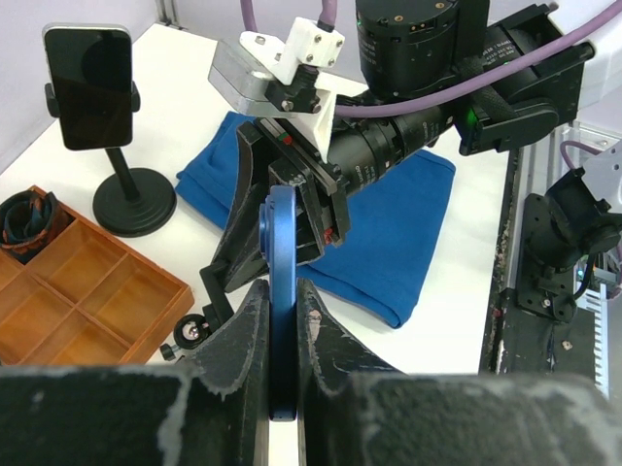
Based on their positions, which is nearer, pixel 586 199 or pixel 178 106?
pixel 586 199

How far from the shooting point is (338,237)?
0.306 m

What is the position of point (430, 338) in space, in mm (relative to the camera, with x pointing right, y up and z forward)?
(145, -129, 521)

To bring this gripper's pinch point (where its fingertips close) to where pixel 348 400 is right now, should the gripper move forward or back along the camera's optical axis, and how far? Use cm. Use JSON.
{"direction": "back", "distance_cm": 11.5}

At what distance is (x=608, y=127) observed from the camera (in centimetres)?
74.6

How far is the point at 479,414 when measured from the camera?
1.30 inches

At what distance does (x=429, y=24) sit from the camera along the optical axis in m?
0.226

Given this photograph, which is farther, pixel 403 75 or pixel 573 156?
pixel 573 156

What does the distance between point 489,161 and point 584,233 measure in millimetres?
236

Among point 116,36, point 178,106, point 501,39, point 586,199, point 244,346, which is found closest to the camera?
point 244,346

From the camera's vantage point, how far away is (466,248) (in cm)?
59.7

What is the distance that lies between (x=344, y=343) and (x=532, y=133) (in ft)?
0.852

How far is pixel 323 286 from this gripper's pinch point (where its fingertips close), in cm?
37.0

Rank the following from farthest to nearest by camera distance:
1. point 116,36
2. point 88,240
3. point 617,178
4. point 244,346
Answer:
point 88,240, point 617,178, point 116,36, point 244,346

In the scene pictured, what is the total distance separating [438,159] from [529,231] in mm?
164

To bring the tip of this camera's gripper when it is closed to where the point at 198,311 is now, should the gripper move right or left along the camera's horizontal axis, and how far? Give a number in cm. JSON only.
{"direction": "left", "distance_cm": 12.8}

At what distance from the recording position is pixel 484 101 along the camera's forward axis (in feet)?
0.898

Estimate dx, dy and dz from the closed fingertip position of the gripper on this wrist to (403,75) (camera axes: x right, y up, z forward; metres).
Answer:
(0.065, 0.113, 0.104)

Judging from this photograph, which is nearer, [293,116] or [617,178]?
[293,116]

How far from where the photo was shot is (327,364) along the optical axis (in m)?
0.076

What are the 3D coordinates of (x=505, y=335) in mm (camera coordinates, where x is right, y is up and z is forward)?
(242, -128, 533)

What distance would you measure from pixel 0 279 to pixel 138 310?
0.180 meters

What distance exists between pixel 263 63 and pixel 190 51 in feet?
2.138

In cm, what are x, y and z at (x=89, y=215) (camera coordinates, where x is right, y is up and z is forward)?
(-30.6, 2.5, 56.3)

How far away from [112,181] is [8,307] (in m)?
0.206

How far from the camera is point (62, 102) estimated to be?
1.270ft

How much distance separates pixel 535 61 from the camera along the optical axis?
0.265 meters
